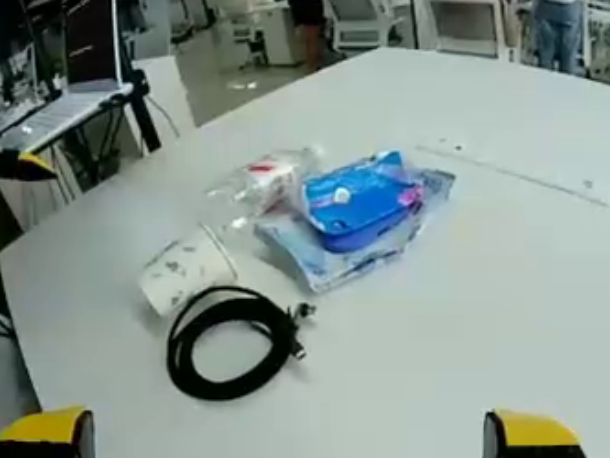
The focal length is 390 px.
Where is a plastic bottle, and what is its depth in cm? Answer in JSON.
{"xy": [270, 180], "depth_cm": 44.7}
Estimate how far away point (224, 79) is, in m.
4.247
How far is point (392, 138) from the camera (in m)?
0.568
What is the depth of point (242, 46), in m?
4.551
